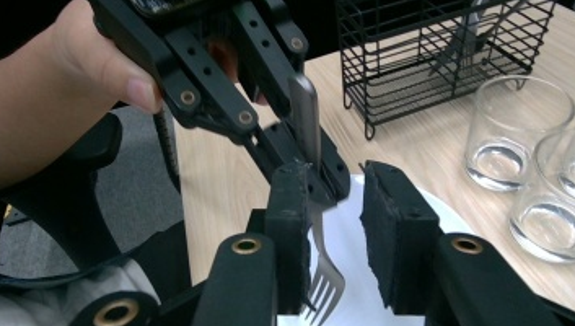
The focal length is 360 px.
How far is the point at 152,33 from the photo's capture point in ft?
0.431

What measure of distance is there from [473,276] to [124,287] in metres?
0.387

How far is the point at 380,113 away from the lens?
1.380 feet

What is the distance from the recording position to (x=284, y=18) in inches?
5.96

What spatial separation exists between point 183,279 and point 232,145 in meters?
0.160

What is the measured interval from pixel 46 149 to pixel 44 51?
98 millimetres

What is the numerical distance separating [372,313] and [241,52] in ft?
0.714

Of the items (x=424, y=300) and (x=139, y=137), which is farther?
(x=139, y=137)

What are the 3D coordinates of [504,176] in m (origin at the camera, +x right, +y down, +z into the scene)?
(0.195, 0.012, 0.308)

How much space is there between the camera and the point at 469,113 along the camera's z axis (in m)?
0.400

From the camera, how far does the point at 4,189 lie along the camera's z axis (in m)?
0.329

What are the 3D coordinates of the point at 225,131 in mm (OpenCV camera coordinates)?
(-25, -13, 143)

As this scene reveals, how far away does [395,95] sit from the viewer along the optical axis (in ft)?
1.439

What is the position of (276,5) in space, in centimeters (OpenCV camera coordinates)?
(-0.5, -6.6, 14.9)

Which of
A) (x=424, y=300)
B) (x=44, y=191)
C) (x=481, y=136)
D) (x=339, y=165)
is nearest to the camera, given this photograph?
(x=424, y=300)

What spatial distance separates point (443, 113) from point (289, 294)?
38.9cm

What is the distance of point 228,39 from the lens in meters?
0.168

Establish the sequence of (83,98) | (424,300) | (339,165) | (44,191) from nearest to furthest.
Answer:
1. (424,300)
2. (339,165)
3. (83,98)
4. (44,191)

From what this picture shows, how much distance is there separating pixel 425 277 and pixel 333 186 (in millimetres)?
69

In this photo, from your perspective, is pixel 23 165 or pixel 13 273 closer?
pixel 23 165

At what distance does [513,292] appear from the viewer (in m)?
0.054

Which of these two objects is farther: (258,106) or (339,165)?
(258,106)

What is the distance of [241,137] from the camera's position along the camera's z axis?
14.2 cm
